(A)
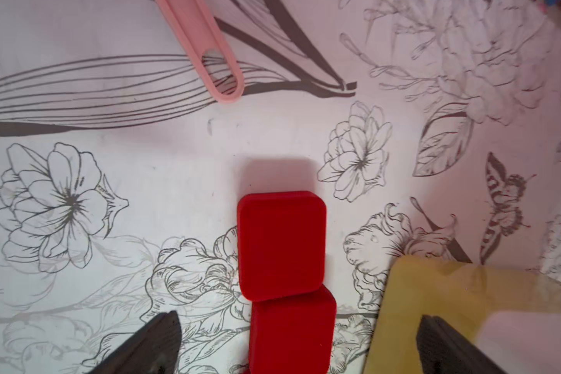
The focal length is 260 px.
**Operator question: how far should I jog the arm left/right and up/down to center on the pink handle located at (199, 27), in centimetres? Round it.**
left 5 cm / up 9 cm

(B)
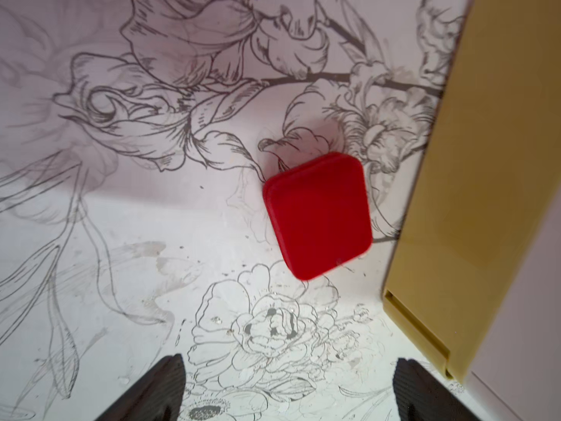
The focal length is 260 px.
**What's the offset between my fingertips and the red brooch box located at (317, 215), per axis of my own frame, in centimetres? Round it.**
right 1 cm / up 3 cm / forward 6 cm

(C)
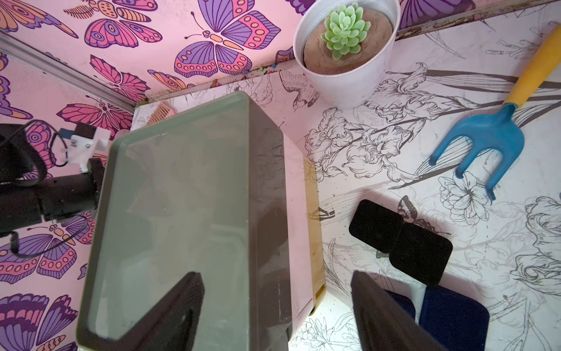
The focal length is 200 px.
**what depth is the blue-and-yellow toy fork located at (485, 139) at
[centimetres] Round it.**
25 cm

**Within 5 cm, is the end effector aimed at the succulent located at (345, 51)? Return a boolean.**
false

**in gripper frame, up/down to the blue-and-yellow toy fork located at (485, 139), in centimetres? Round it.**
up 1 cm

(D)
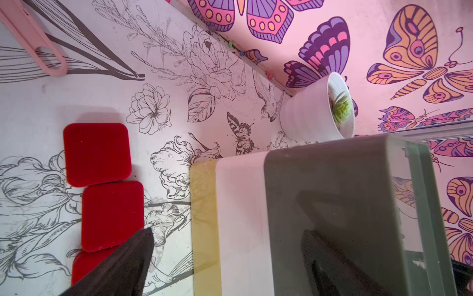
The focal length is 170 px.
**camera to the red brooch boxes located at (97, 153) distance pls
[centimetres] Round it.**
17 cm

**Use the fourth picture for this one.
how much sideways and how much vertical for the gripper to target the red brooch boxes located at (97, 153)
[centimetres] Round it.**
left 13 cm / up 0 cm

